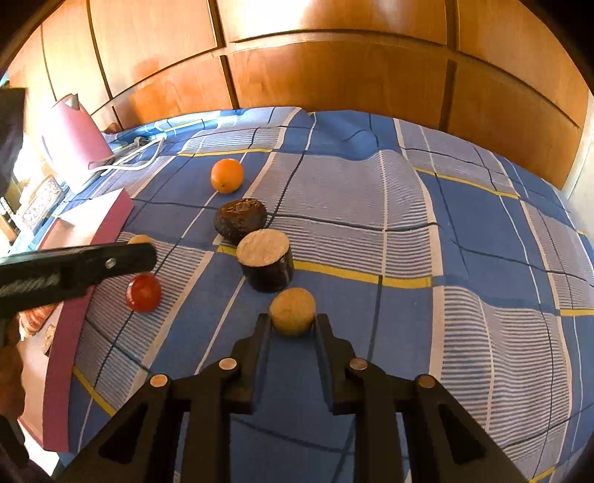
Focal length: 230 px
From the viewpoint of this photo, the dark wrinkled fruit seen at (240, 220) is 17.2 centimetres away.
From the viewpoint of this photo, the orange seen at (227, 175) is 21.1 centimetres away.
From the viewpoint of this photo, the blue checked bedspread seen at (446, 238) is 14.3 centimetres away.
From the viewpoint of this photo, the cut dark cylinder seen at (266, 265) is 13.4 centimetres away.
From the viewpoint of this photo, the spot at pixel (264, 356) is 9.4 centimetres away.
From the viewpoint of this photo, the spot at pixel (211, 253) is 17.9 centimetres away.
